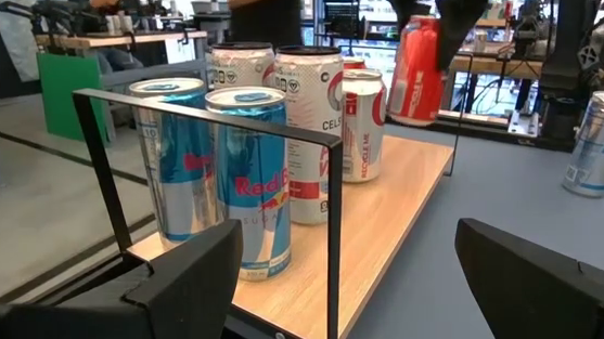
**If the slim blue can near (175, 135) slid into the Diet Coke can near (362, 83), which way would the Diet Coke can near (362, 83) get knocked from the camera's view, right or left?**
right

**Rotate the picture so its right edge becomes the top. Is the Diet Coke can near (362, 83) now below or above the white can near (242, 60)?**
above

**Sorting detections by x descending, would the slim blue can near (175, 135) come after or before an object sitting exactly at the image centre?**
after

**Could the gripper sweep through the whole left half of the photo and hit the red can near (418, 85)?**
no

